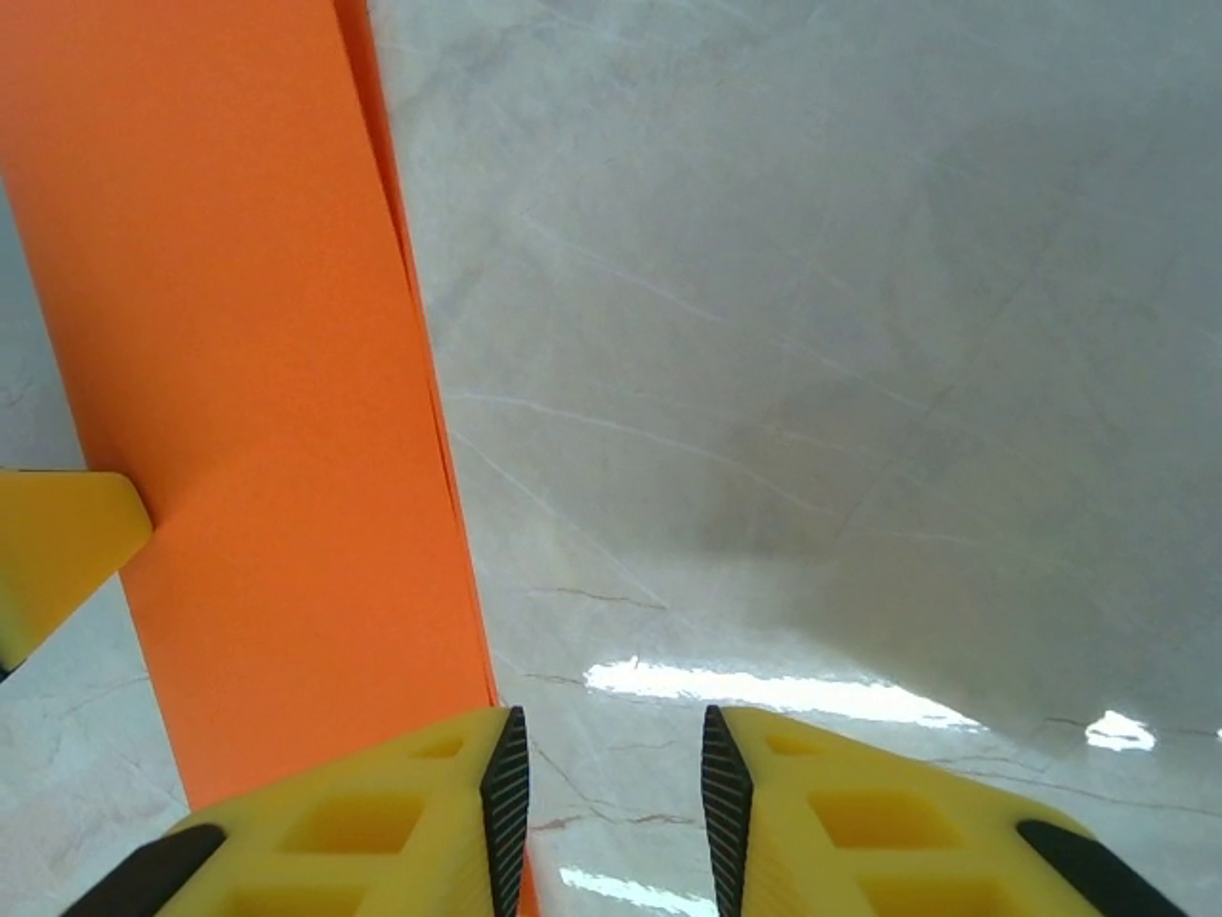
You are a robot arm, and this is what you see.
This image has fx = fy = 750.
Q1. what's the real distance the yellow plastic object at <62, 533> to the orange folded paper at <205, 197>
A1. 6.7 centimeters

